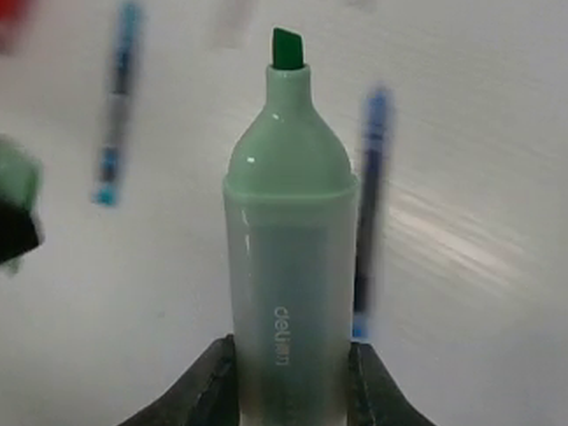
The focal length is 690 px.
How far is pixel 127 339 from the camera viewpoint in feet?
1.172

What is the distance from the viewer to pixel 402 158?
313mm

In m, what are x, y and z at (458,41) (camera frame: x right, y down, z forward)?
(0.079, -0.077, 0.313)

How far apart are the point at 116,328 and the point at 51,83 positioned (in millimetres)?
152

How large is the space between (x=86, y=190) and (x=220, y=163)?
84 millimetres

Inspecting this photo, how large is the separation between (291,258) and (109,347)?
0.264 metres

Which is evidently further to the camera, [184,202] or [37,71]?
[37,71]

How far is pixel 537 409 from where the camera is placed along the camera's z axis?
0.268m

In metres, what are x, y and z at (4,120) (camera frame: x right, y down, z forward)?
(-0.166, -0.055, 0.423)

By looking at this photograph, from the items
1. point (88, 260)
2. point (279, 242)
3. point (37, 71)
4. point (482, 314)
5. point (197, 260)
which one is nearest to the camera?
point (279, 242)

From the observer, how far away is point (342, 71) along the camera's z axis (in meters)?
0.335

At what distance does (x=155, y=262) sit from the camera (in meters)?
0.359

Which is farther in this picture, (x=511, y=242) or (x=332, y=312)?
(x=511, y=242)

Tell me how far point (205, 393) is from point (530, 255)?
0.208m

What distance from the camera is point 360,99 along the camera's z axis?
1.076 ft

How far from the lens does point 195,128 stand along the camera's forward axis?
1.194 feet

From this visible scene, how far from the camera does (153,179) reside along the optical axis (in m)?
0.369

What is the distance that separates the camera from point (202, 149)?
0.360 meters

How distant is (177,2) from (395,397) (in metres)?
0.322

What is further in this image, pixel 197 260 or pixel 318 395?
pixel 197 260

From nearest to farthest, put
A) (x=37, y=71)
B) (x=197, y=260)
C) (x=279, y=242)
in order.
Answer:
1. (x=279, y=242)
2. (x=197, y=260)
3. (x=37, y=71)

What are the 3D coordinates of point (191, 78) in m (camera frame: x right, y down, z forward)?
(-0.048, -0.070, 0.371)

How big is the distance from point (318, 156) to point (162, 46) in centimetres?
28.8
